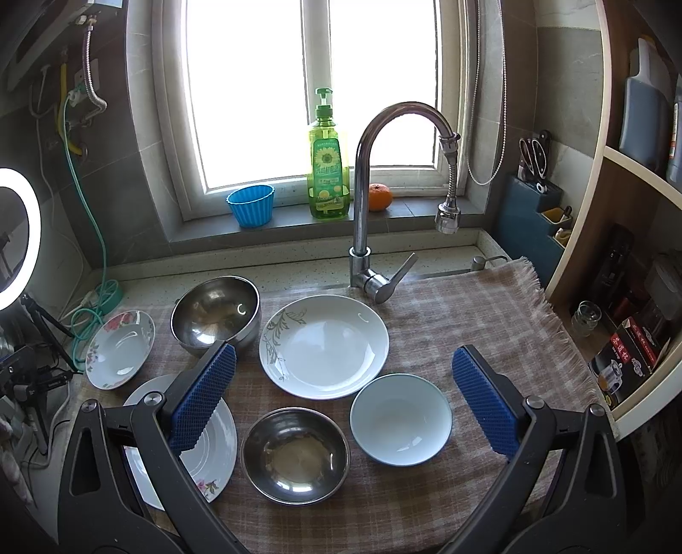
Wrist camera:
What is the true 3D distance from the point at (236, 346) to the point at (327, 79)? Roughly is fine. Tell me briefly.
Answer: Estimated: 56 cm.
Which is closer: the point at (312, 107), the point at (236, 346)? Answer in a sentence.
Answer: The point at (236, 346) is the nearer one.
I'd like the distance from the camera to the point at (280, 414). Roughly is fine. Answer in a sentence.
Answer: Its depth is about 25 cm.
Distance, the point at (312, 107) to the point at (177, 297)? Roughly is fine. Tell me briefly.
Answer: ~53 cm
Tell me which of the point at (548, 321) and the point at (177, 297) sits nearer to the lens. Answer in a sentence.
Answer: The point at (548, 321) is nearer.
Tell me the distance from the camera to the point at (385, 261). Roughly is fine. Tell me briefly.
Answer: About 59 cm.
